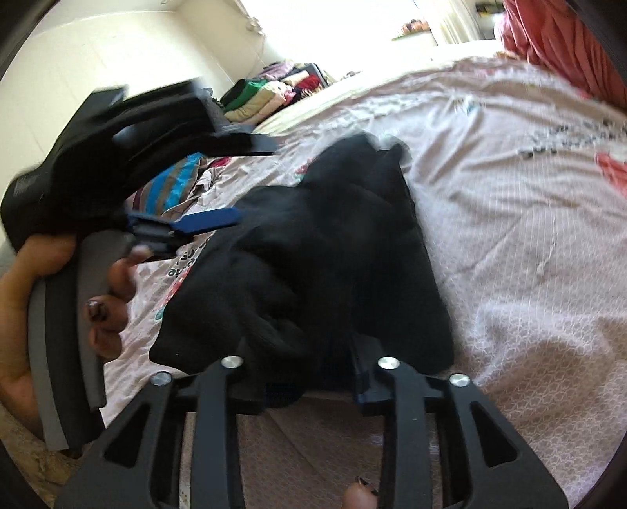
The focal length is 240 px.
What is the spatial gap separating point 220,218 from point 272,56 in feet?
9.26

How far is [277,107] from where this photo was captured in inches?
62.20

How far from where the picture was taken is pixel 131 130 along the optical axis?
0.08 metres

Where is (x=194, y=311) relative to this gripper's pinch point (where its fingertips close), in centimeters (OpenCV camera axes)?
(-7.5, -0.2, 0.8)

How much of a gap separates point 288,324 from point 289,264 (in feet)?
0.10

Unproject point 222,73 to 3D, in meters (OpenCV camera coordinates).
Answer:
(-1.046, -2.174, 2.075)

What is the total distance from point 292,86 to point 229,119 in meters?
0.60

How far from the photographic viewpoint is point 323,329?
0.340 feet

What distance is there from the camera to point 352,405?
0.326 ft

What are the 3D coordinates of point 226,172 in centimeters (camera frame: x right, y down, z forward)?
(-28.3, -28.1, 73.4)

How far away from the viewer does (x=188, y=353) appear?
130 mm

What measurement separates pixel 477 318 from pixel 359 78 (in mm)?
1479

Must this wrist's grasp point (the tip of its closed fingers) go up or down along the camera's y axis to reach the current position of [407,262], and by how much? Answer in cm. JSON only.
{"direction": "up", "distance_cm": 3.4}

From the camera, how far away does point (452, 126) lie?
24.2 cm

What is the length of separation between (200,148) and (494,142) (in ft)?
0.90

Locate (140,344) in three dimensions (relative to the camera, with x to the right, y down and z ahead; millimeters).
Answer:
(-255, 131, 274)

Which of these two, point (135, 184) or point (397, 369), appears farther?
point (135, 184)

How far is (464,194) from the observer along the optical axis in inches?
6.52

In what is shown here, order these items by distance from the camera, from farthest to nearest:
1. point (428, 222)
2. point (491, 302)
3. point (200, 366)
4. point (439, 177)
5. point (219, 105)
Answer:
point (219, 105) > point (439, 177) > point (428, 222) > point (200, 366) > point (491, 302)

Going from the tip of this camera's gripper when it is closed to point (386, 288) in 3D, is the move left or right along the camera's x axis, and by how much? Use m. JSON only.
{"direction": "right", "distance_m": 0.039}

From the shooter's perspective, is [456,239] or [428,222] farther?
[428,222]

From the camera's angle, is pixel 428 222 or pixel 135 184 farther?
pixel 428 222

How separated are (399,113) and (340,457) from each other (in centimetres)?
47.1

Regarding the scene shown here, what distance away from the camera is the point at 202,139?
106mm

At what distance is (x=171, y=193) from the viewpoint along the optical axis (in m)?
0.75

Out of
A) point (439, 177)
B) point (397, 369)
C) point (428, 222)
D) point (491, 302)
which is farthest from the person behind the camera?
point (439, 177)

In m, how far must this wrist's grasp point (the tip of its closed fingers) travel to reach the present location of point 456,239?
0.11
